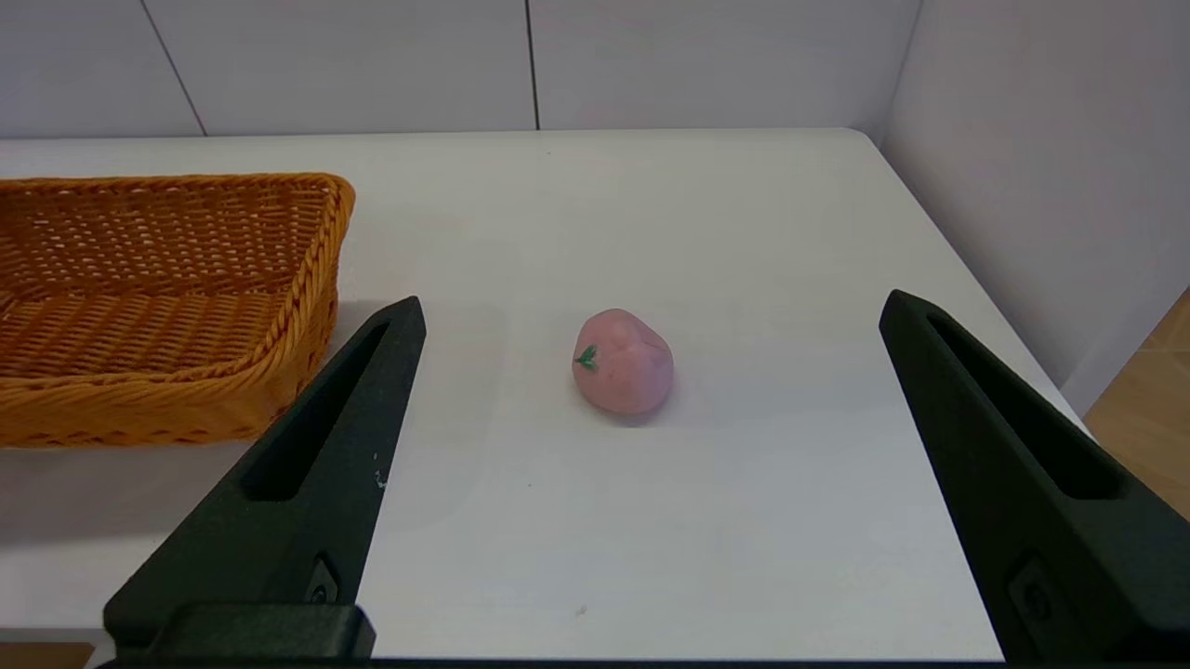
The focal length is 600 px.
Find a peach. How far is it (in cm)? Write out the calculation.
Pixel: (623, 362)
Endpoints: (576, 344), (672, 386)
Apparent size = √((672 − 576)² + (386 − 344)²) = 105 px
Actual size ≈ 5.7 cm
Depth = focal length × actual size ÷ apparent size = 600 × 5.7 ÷ 105 = 32.6 cm
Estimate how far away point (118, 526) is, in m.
0.294
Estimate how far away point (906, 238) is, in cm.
47.5
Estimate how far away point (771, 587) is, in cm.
25.9
